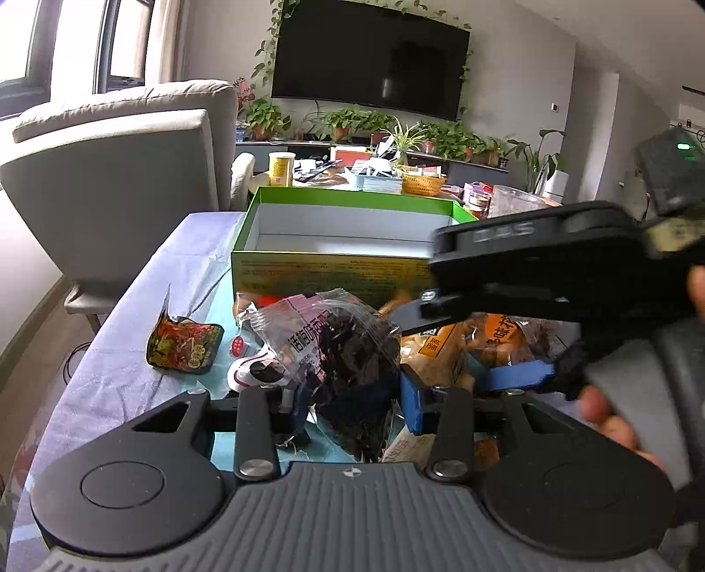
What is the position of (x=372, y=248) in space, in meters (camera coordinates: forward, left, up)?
(0.433, -0.026, 0.061)

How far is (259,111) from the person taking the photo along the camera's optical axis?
6.903 ft

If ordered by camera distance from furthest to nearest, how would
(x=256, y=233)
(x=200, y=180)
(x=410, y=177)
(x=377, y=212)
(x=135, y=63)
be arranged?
1. (x=135, y=63)
2. (x=410, y=177)
3. (x=200, y=180)
4. (x=377, y=212)
5. (x=256, y=233)

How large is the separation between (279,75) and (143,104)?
6.851 feet

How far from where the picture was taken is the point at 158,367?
0.687 ft

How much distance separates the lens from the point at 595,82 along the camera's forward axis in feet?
8.57

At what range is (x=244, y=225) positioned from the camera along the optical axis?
0.937 feet

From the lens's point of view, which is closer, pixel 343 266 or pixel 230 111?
pixel 343 266

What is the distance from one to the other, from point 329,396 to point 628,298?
0.14m

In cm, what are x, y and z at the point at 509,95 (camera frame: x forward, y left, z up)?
(248.4, -151.4, 192.2)

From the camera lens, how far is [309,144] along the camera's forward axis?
7.440ft

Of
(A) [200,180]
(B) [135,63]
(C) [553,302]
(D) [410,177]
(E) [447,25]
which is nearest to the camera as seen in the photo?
(C) [553,302]

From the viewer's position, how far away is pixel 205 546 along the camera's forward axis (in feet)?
0.12

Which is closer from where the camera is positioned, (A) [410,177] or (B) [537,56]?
(A) [410,177]

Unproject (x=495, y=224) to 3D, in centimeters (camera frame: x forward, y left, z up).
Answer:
(10.8, -5.1, 2.5)

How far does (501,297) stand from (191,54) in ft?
9.36

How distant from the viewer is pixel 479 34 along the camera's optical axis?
6.911 ft

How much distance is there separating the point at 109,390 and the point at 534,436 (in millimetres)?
246

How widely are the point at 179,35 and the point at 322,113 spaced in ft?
4.42

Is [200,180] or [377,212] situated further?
[200,180]

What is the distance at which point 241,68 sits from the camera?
79.11 inches

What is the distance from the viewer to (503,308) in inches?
5.07

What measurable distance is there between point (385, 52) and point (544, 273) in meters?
2.81
